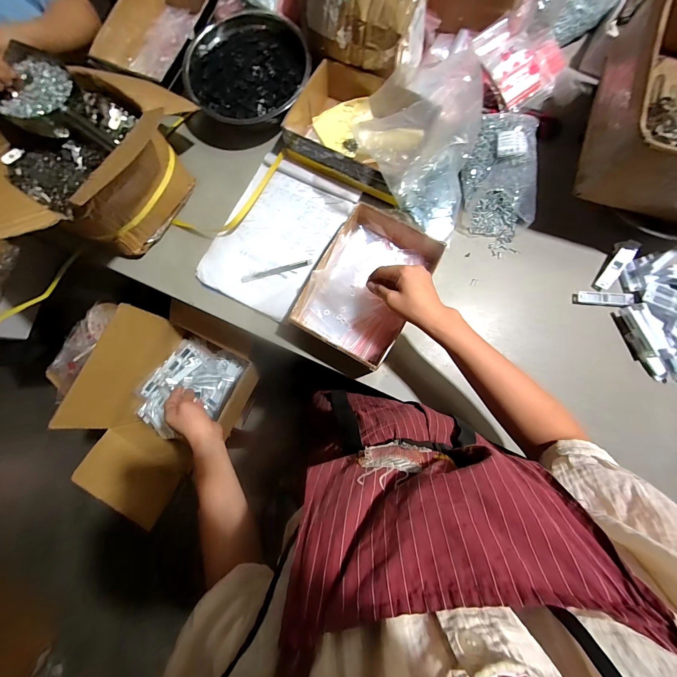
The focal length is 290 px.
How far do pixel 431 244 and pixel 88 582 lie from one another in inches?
74.45

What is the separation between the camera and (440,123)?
552 millimetres

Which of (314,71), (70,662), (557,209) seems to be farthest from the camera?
(70,662)

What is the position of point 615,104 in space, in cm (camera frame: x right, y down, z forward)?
(40.6, -34.3, 43.0)

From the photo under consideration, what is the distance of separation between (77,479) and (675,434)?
120.3cm

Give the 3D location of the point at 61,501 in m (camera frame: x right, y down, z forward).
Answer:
(-1.151, 0.679, 1.218)

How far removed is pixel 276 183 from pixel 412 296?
38.6cm

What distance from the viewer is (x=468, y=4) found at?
1.812 feet

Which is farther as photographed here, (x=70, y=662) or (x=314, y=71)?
(x=70, y=662)

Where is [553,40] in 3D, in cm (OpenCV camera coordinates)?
(42.2, -58.5, 57.5)

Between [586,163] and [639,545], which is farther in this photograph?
[586,163]

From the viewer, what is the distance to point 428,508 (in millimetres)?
230

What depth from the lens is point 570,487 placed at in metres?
0.287

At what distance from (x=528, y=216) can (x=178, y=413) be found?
0.706 meters

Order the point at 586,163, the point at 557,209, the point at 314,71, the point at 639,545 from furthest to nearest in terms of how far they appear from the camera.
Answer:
the point at 557,209 > the point at 314,71 > the point at 586,163 > the point at 639,545

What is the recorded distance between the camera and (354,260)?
0.556 m

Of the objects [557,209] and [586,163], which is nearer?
[586,163]

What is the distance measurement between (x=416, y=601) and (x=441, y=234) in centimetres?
54.4

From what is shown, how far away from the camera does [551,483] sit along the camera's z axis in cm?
26.7

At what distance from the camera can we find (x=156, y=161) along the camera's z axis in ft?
1.682

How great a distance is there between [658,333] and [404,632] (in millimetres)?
630

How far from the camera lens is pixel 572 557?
193 millimetres

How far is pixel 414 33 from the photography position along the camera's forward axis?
1.678 ft
